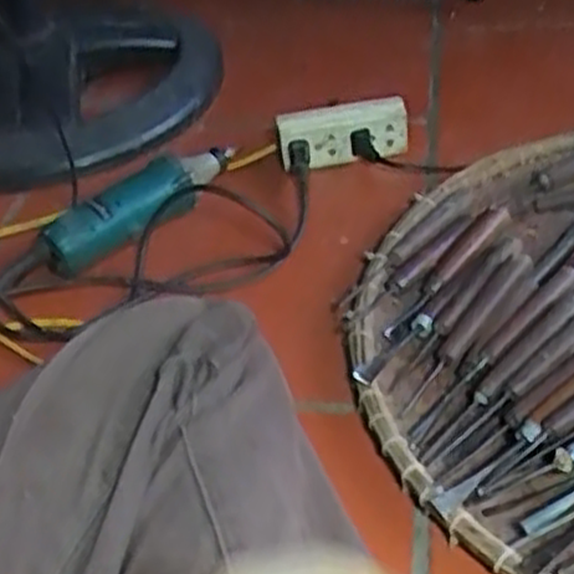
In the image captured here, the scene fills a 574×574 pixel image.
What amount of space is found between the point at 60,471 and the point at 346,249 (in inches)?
16.45

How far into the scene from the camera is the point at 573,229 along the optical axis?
0.74m

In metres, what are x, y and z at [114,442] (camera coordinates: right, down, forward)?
(-0.085, 0.077, 0.439)

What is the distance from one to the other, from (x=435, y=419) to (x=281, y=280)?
10.23 inches

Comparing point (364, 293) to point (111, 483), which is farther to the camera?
point (364, 293)

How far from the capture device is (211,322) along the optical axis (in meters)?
0.51

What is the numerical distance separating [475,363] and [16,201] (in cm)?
52.3

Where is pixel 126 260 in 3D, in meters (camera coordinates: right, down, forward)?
(-0.141, -0.023, 0.782)

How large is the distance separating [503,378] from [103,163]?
515mm

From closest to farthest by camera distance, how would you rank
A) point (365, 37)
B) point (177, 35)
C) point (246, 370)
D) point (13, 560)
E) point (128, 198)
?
point (13, 560)
point (246, 370)
point (128, 198)
point (177, 35)
point (365, 37)

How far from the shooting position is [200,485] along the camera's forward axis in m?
0.42

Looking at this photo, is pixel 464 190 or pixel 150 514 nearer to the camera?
pixel 150 514

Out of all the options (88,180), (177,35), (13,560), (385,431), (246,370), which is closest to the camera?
(13,560)

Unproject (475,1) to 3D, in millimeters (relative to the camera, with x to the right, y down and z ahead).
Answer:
(239, -362, 1107)

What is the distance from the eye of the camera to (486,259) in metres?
0.70

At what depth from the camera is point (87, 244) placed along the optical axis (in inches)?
30.67

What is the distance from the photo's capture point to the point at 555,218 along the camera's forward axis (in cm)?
76.3

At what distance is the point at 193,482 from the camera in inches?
16.55

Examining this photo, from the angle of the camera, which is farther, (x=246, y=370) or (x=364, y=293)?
(x=364, y=293)

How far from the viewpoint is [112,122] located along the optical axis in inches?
37.09

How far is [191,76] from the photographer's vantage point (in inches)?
41.01

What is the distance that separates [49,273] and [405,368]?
0.34m

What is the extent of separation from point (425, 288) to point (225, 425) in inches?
12.03
